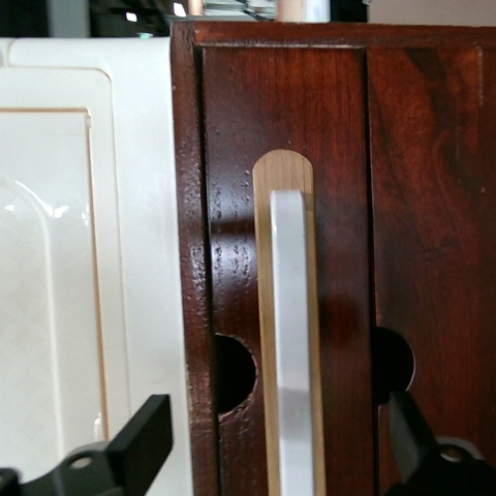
Compute the distance along the gripper's forward axis from the finger tips to the pale wood strip seen at [266, 310].

0.039 metres.

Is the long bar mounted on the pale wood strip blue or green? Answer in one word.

White

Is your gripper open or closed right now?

My gripper is open.

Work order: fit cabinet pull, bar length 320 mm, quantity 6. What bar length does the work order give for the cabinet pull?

320 mm

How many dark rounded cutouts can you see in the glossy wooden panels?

There are two dark rounded cutouts.

